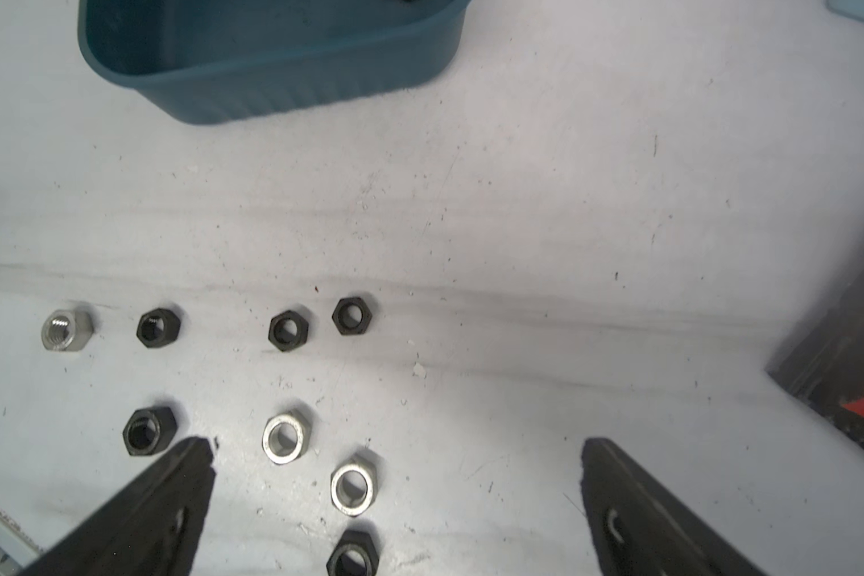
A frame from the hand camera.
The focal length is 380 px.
Prompt: The black nut near x=151, y=423: nearer than 13 centimetres to the end effector's fingertips?
Response: no

Prompt: What advance is still needed to bring the fingertips level with the silver nut near x=67, y=326? Roughly is fine. Don't use digits.
Response: fourteen centimetres

Prompt: Need the left-right offset of the silver nut near x=67, y=326 wrt the fingertips. Roughly is fine. Don't use digits.
Response: left: twenty-two centimetres

